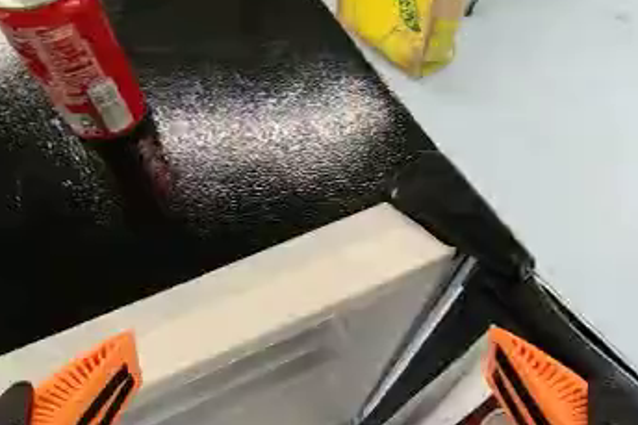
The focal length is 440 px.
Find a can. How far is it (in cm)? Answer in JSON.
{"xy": [41, 0], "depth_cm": 23.5}
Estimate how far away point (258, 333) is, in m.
0.25
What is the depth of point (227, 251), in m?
0.28
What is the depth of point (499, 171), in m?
1.29
